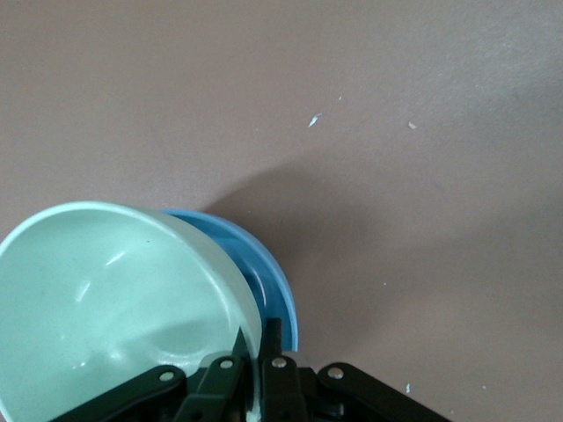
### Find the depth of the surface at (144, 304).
Roughly 18.0cm.

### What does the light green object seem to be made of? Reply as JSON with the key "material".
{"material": "plastic"}

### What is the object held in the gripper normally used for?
It is normally used for holding or serving food.

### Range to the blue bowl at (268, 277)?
Roughly 20.5cm.

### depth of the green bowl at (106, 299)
Roughly 17.5cm.

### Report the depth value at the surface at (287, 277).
Roughly 22.5cm.

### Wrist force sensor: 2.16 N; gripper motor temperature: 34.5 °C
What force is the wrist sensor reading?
2.16 N

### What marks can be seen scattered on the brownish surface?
Small whitish specks

